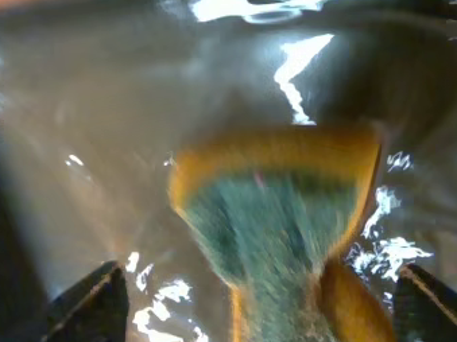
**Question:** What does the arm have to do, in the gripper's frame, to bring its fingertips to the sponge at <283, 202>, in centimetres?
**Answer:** Right 0.6 centimetres, up 1.2 centimetres, forward 1.5 centimetres

